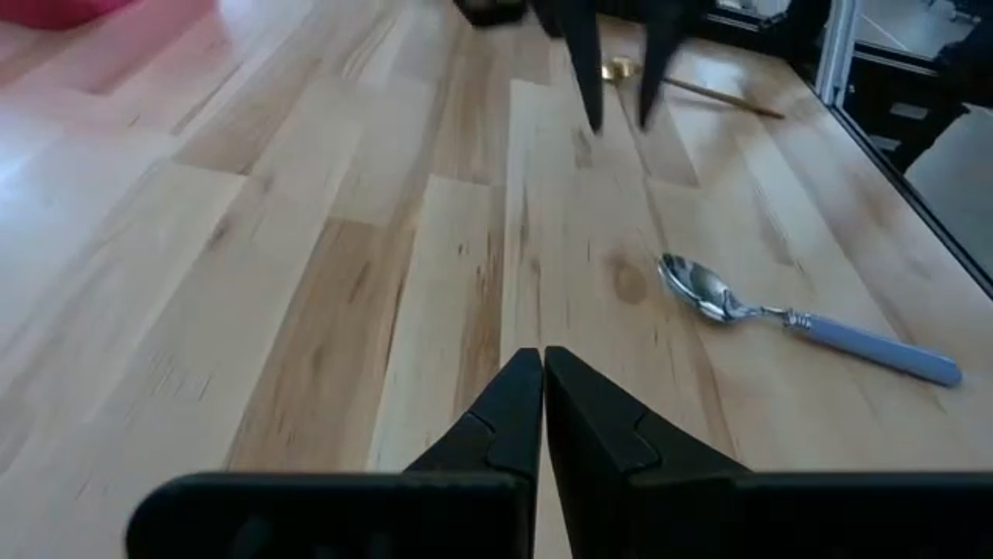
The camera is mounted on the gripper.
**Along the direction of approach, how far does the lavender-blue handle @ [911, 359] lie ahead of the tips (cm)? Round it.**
13

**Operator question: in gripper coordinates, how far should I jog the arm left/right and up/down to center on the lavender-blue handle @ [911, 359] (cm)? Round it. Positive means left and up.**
[-20, -7]

